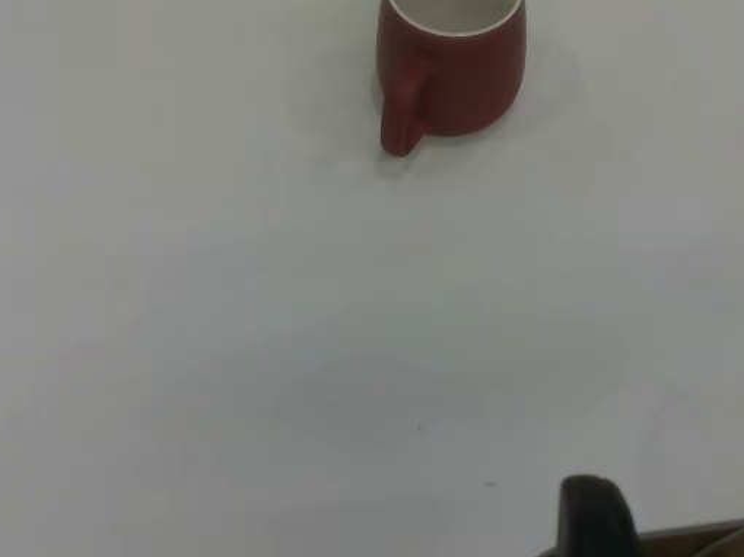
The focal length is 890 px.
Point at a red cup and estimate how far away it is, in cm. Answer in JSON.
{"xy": [454, 67], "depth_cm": 50.6}
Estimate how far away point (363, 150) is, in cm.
55.7
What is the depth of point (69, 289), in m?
0.512
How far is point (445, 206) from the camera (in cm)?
54.2
